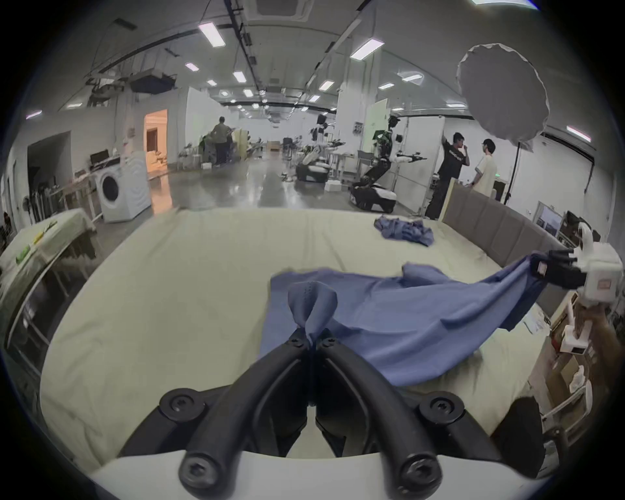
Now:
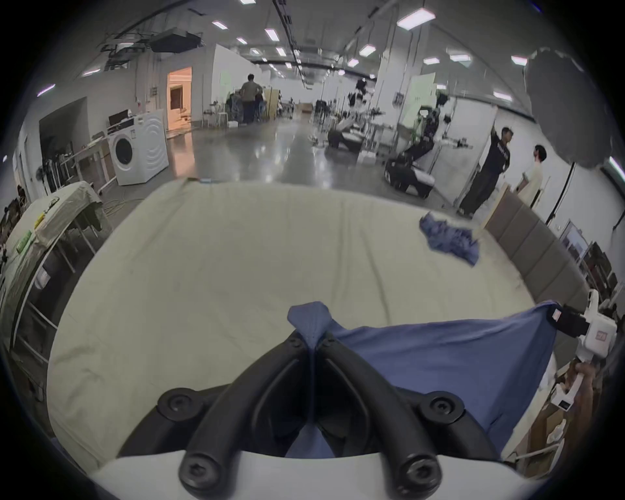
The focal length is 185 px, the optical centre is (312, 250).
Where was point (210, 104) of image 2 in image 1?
[184, 147]
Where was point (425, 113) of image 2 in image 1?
[380, 137]
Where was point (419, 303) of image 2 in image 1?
[374, 272]
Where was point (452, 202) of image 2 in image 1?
[416, 212]
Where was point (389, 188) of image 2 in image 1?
[356, 210]
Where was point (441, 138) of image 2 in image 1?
[396, 156]
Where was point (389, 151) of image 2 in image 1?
[353, 178]
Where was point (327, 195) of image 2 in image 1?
[295, 212]
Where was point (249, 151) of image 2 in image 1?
[224, 191]
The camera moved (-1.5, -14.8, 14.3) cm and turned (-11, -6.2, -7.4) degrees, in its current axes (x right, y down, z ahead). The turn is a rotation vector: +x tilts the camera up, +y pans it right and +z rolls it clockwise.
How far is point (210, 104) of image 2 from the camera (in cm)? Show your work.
In image 1: (184, 147)
Lens distortion: too large to triangulate
Depth by eye ≈ 420.2 cm
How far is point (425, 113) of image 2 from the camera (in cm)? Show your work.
In image 1: (380, 137)
Lens distortion: too large to triangulate
Depth by eye ≈ 167.5 cm
